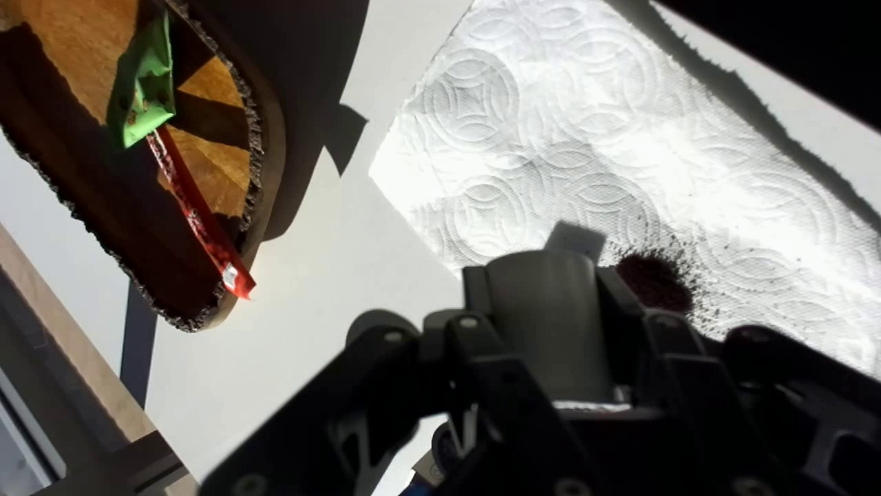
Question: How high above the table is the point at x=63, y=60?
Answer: The point at x=63, y=60 is 0.8 inches above the table.

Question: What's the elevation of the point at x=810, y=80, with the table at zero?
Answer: Relative to the table, the height of the point at x=810, y=80 is 0.0 inches.

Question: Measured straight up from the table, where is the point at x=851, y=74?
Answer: The point at x=851, y=74 is 0.0 inches above the table.

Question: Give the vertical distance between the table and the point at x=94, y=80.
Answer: The point at x=94, y=80 is 0.8 inches above the table.

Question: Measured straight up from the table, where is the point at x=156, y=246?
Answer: Relative to the table, the height of the point at x=156, y=246 is 1.2 inches.

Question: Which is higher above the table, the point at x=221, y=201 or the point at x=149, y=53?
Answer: Of the point at x=221, y=201 and the point at x=149, y=53, the point at x=149, y=53 is higher.

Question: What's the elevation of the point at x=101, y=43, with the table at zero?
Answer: Measured up from the table, the point at x=101, y=43 is at 0.8 inches.

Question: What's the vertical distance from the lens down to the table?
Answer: The camera is 11.0 inches above the table.

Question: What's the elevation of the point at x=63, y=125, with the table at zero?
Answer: The point at x=63, y=125 is 1.1 inches above the table.

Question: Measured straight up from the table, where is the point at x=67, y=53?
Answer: The point at x=67, y=53 is 0.8 inches above the table.

